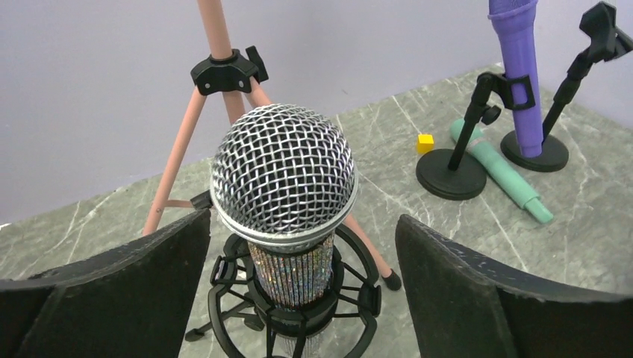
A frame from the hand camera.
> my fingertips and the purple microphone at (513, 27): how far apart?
roughly 37.1 cm
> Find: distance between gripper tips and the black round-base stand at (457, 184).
About 44.2 cm straight-line.
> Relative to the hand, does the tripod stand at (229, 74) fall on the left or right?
Left, that's it.
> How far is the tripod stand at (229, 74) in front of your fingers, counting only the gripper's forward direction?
I'd say 18.4 cm.
